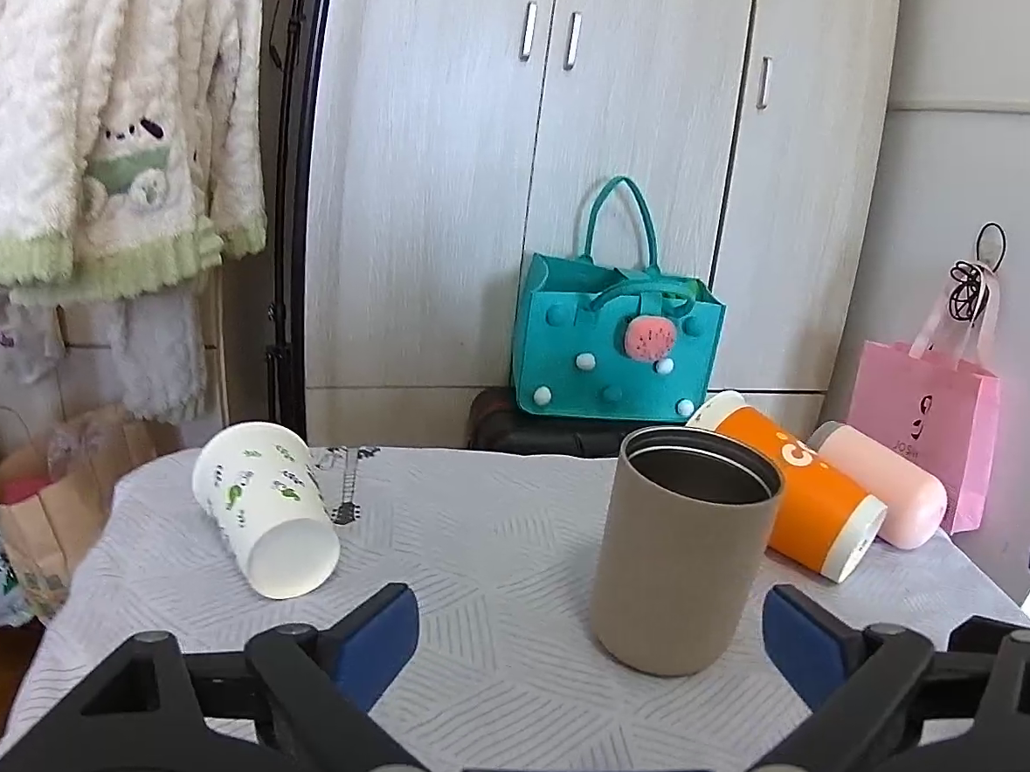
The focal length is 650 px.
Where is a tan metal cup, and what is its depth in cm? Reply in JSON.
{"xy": [699, 578], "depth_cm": 26.7}
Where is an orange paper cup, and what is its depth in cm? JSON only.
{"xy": [830, 519], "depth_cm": 37.0}
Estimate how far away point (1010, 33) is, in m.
0.772
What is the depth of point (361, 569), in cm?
33.2
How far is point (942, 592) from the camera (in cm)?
39.3
